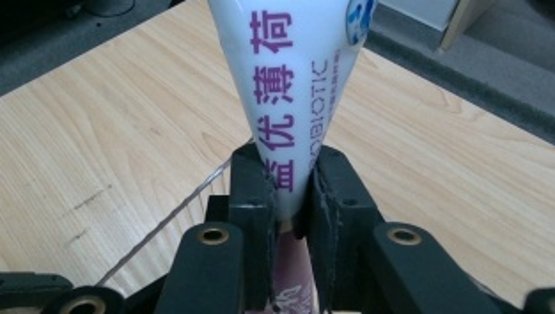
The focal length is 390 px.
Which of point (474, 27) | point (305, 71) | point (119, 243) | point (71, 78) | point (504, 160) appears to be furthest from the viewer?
point (474, 27)

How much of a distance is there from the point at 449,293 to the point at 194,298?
0.122ft

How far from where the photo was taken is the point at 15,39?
1.33 m

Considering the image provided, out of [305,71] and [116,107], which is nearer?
[305,71]

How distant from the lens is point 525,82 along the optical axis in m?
1.24

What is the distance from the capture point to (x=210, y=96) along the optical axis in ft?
1.08

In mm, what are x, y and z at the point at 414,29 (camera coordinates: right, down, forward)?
(463, -436, 1336)

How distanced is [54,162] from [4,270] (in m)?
0.09

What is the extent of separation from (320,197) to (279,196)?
0.01 m

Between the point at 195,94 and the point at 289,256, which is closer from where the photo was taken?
the point at 289,256

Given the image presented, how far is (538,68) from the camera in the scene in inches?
50.54

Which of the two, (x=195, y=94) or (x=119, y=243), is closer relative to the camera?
(x=119, y=243)

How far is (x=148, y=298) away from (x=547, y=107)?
4.569 feet

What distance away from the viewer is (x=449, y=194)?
0.28 meters

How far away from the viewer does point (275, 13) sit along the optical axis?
64mm

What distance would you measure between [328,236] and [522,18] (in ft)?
5.59

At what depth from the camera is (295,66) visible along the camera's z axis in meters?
0.07

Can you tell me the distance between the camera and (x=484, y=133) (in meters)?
0.32

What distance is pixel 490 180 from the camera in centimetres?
29.3

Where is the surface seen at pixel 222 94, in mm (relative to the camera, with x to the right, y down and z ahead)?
(-48, -54, 333)

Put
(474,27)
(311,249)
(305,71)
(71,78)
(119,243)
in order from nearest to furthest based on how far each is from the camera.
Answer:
(305,71) → (311,249) → (119,243) → (71,78) → (474,27)

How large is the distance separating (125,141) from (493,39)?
1427mm

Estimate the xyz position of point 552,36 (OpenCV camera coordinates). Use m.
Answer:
(0.950, -0.420, 1.389)
